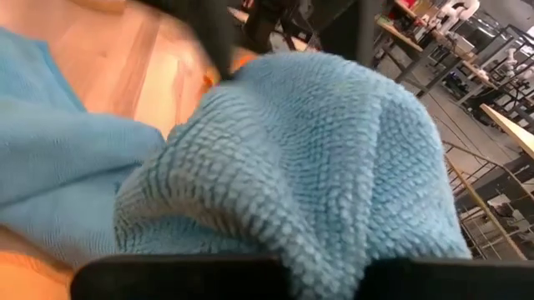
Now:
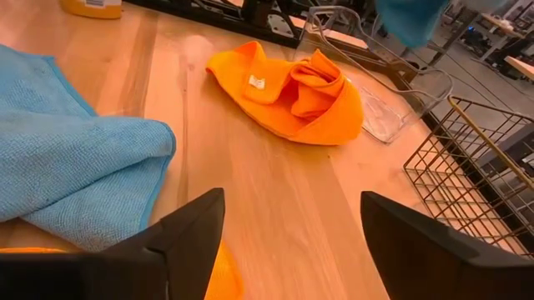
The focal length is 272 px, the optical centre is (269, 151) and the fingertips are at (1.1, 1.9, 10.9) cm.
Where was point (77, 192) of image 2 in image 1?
[53, 190]
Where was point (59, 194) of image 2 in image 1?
[33, 190]
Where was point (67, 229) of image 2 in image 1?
[35, 231]
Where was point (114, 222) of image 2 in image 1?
[90, 228]
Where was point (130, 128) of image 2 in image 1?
[121, 130]
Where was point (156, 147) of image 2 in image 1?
[145, 152]
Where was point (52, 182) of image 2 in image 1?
[26, 177]
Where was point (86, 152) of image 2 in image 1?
[70, 149]
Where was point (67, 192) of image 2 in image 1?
[41, 189]
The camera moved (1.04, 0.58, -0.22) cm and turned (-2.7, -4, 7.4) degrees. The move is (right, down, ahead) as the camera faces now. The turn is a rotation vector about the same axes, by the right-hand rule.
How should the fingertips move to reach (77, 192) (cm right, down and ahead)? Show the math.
In image 1: (53, 190)
Lens distortion: small
Corrected for the turn = (53, 190) rotated by (2.7, 4, -7.4) degrees = (89, 200)
Shift in x = 89 - 77 = 12 px
Pixels from centre = 89 - 269 = -180 px
Depth = (focal length * move right - pixels from centre * move ahead) / shift = (272 * 1.04 - (-180) * (-0.22)) / 12 = (282.88 - 39.6) / 12 = 243.28 / 12 = 20.3 cm
Right of the camera ≈ -14.6 cm
Down from the camera ≈ 3.1 cm
Offset = (right, down, depth) - fingertips = (-14.6, 3.1, 20.3) - (1.1, 1.9, 10.9) = (-15.7, 1.2, 9.4) cm
Between the fingers? no
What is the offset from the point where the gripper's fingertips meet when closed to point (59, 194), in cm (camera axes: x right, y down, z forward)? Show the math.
In image 1: (33, 190)
Lens distortion: small
Corrected for the turn = (33, 190) rotated by (2.7, 4, -7.4) degrees = (72, 202)
Shift in x = 72 - 59 = 13 px
Pixels from centre = 72 - 269 = -197 px
Depth = (focal length * move right - pixels from centre * move ahead) / shift = (272 * 1.04 - (-197) * (-0.22)) / 13 = (282.88 - 43.34) / 13 = 239.54 / 13 = 18.4 cm
Right of the camera ≈ -14.4 cm
Down from the camera ≈ 3.0 cm
Offset = (right, down, depth) - fingertips = (-14.4, 3.0, 18.4) - (1.1, 1.9, 10.9) = (-15.5, 1.1, 7.5) cm
Between the fingers? no
